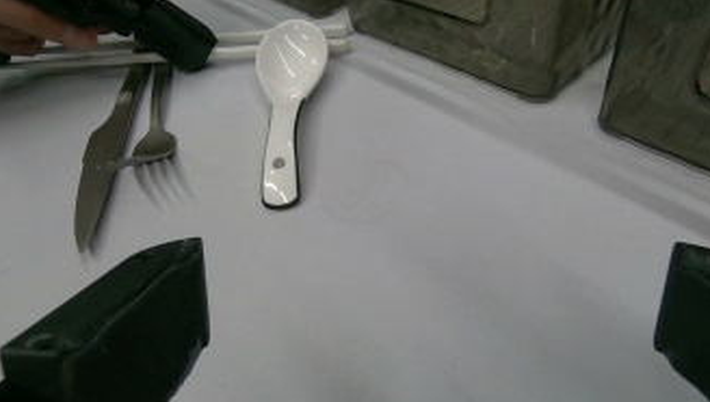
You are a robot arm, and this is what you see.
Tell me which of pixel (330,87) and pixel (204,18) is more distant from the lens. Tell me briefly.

My answer is pixel (204,18).

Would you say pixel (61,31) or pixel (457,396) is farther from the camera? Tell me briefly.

That would be pixel (61,31).

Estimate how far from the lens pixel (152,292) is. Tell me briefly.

Around 6.8 cm.

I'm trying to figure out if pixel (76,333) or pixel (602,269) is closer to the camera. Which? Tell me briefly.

Pixel (76,333) is in front.

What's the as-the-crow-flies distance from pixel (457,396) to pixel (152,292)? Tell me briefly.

10.4 cm

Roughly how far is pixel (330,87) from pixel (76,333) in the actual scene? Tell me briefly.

Roughly 23.1 cm in a straight line.

